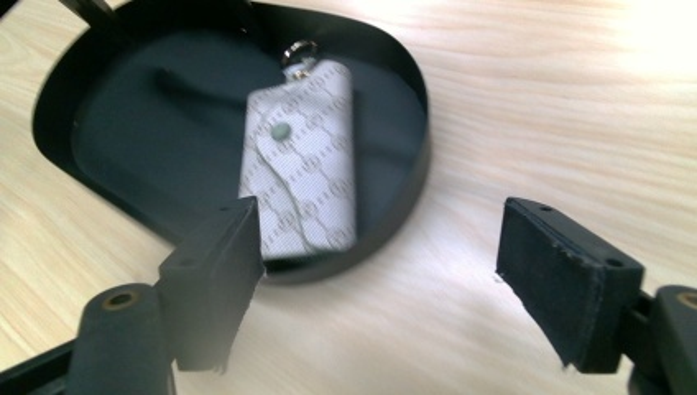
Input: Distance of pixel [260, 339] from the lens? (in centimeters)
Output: 17.2 centimeters.
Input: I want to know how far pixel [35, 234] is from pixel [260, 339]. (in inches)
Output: 7.6 inches.
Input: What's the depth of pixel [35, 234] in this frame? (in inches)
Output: 9.6 inches.
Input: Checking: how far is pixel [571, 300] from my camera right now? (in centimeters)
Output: 7.2 centimeters.
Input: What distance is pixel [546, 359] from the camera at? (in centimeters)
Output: 13.8 centimeters.
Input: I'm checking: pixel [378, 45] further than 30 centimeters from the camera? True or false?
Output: False.
